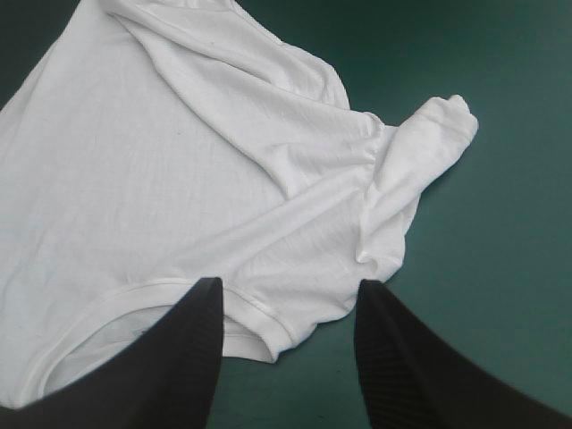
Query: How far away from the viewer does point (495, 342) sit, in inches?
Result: 13.5 in
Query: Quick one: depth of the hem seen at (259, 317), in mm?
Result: 350 mm
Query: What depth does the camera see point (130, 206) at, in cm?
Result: 41.1 cm
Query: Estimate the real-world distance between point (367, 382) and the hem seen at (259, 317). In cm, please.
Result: 25.2 cm
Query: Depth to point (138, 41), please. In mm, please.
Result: 506 mm
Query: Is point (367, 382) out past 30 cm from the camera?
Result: no
